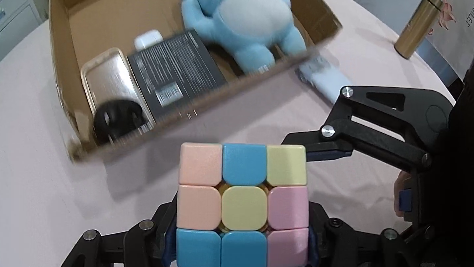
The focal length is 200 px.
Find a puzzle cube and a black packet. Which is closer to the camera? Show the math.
Puzzle cube: at (241, 207), depth ≈ 7.5 cm
Black packet: at (174, 72), depth ≈ 21.2 cm
Compare the depths: 7.5 < 21.2
Closer to the camera: puzzle cube
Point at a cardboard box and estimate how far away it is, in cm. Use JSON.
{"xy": [318, 10], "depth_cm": 28.7}
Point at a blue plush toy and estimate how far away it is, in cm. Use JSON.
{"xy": [249, 19], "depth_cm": 22.0}
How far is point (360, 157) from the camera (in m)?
0.243
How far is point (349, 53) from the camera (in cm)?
34.5
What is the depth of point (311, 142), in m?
0.100
